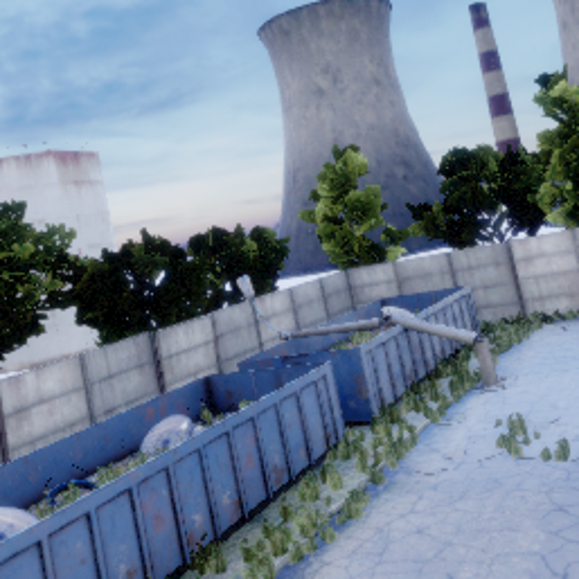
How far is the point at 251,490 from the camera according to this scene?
16.6 m

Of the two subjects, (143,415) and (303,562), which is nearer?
(303,562)

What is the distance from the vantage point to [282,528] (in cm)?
1579

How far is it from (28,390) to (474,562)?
508 inches

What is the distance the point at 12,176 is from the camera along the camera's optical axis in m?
59.4

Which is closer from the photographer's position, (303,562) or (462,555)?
(462,555)

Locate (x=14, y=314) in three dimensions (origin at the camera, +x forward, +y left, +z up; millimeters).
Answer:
(22164, 8133, -599)

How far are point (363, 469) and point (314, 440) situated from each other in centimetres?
161

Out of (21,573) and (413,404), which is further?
(413,404)

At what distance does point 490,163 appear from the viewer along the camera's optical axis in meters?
38.4

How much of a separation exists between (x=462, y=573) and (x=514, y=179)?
2762cm

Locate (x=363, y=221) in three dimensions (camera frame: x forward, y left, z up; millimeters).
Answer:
(37932, -4001, 3714)

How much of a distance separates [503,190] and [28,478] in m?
28.2

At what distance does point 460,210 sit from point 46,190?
124ft

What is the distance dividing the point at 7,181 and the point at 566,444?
5358cm

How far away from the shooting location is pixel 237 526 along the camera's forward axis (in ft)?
53.3

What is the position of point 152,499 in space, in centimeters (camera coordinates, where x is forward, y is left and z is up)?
(1400, 247, -371)

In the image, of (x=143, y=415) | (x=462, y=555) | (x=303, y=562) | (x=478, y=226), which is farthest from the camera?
(x=478, y=226)

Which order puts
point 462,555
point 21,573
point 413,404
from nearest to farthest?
point 21,573 < point 462,555 < point 413,404

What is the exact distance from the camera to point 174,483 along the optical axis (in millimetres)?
14485

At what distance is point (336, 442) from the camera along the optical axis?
20.0 m

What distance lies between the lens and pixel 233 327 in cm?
2853

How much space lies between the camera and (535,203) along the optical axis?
36.8 meters
